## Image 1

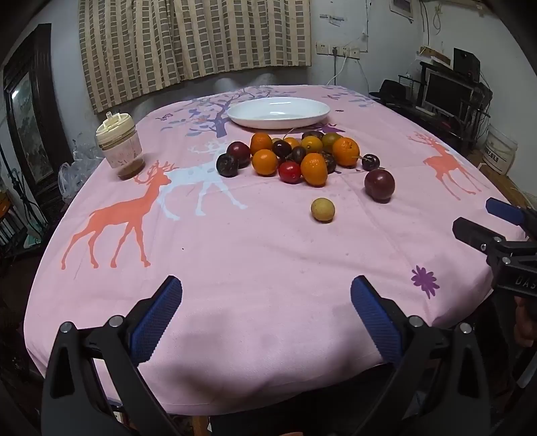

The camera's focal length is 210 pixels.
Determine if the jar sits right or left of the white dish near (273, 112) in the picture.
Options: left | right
left
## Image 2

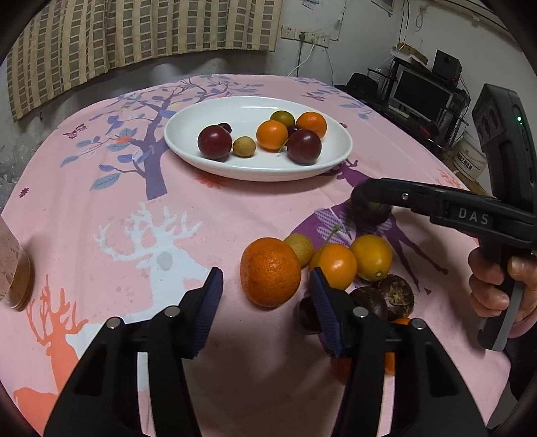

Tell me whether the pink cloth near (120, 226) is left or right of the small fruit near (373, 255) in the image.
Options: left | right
left
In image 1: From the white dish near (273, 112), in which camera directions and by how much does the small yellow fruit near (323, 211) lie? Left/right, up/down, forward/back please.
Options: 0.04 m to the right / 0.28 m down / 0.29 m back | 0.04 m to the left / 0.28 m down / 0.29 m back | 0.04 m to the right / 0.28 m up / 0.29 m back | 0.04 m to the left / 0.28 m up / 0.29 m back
0.04 m to the right / 0.28 m down / 0.29 m back
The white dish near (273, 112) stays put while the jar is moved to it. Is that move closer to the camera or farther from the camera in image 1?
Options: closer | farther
farther
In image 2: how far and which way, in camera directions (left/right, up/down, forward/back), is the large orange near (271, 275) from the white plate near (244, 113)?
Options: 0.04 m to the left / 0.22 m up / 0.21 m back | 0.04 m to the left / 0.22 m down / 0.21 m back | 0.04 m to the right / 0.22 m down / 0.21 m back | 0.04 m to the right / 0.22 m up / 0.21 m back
0.04 m to the right / 0.22 m down / 0.21 m back
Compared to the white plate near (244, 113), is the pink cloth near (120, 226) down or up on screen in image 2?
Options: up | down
down
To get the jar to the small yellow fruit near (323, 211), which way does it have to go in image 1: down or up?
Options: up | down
down
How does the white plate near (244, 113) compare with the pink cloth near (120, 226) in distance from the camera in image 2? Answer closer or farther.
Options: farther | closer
farther
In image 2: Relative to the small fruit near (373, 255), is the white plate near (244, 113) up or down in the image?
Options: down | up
up
